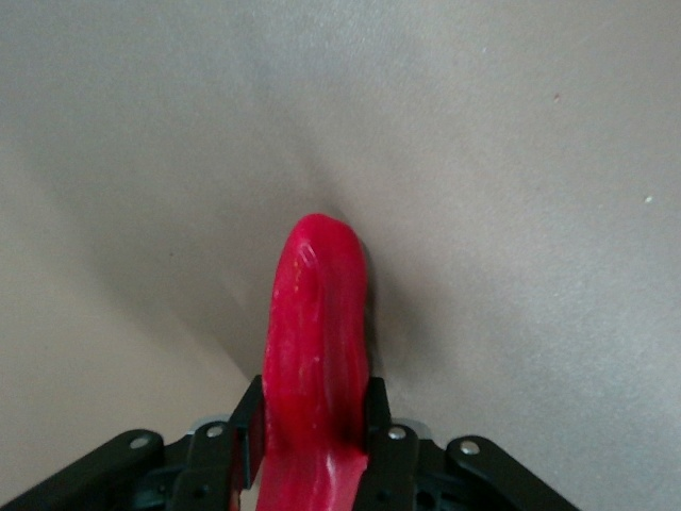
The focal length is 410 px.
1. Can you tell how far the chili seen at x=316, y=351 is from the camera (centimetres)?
Maybe 13.2 centimetres.
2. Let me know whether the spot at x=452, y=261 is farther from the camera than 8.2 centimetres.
yes
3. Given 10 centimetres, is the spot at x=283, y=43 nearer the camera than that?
no
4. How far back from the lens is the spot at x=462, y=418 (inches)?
The camera is 6.2 inches from the spot at x=462, y=418.
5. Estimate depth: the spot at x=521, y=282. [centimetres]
Approximately 14.3 centimetres.
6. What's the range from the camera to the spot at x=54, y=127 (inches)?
Maybe 6.4 inches.
